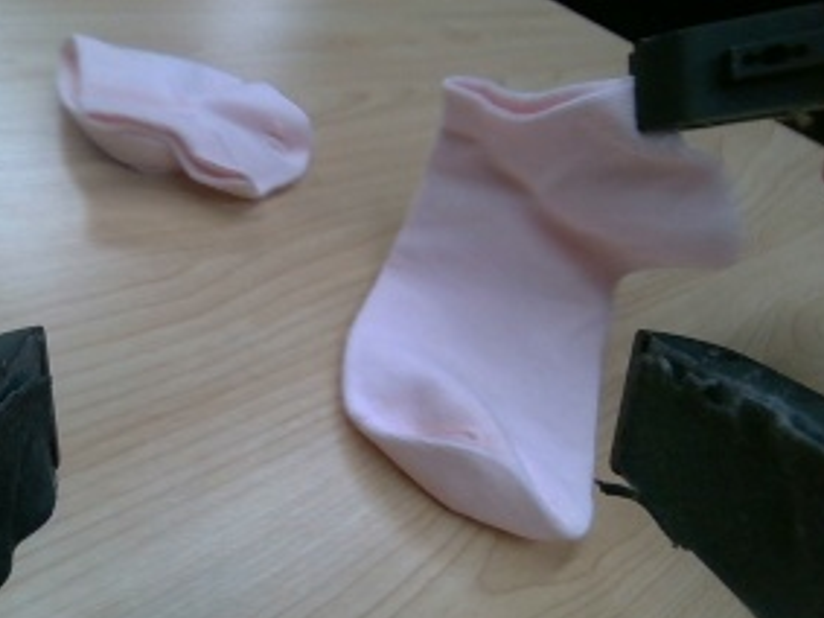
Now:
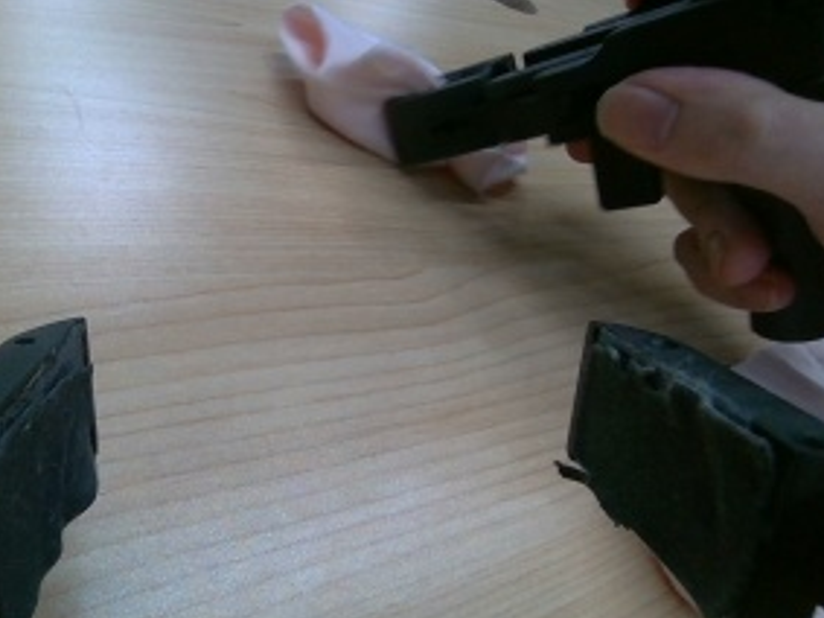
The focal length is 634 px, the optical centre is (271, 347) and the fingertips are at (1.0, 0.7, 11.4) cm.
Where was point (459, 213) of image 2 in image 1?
[219, 212]
